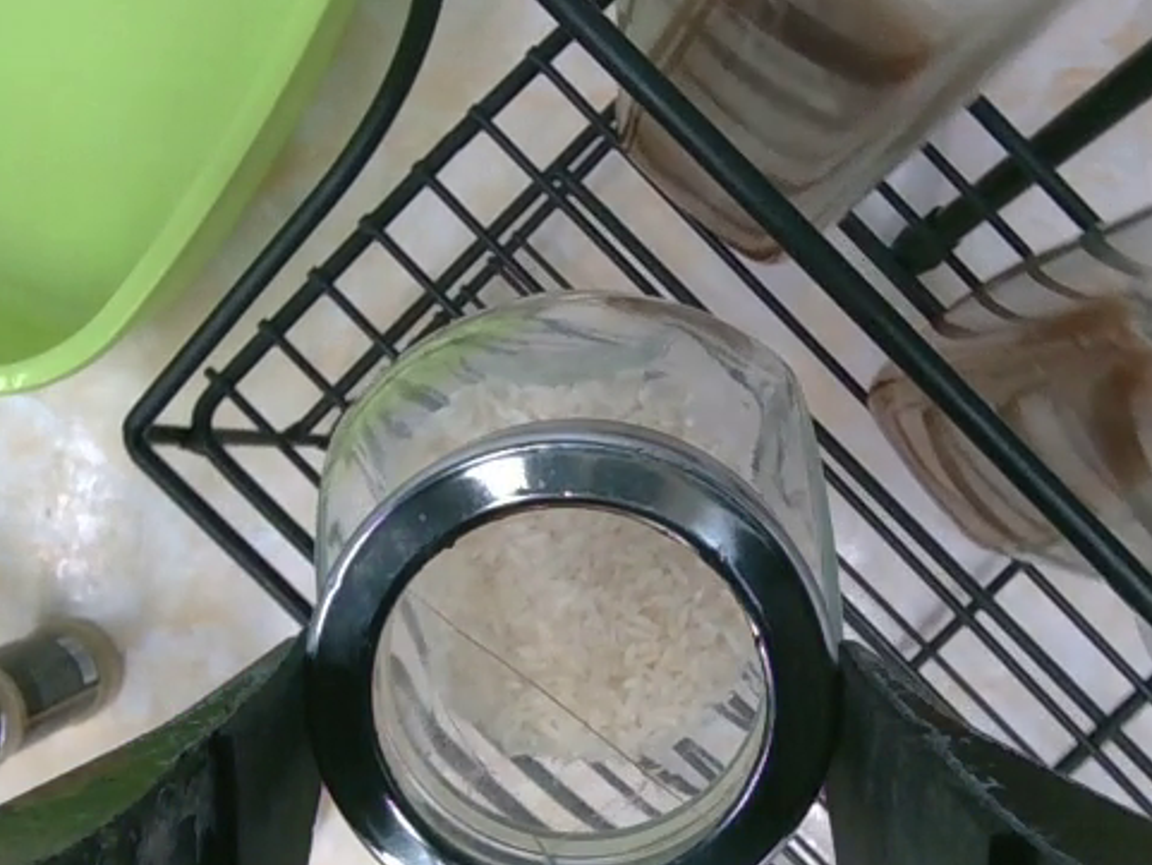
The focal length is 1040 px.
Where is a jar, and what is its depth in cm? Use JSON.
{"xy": [573, 628], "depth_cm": 13.6}
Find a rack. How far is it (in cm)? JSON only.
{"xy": [1011, 633], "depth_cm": 38.8}
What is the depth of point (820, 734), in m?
0.132
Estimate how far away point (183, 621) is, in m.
0.398
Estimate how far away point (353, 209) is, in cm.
38.4
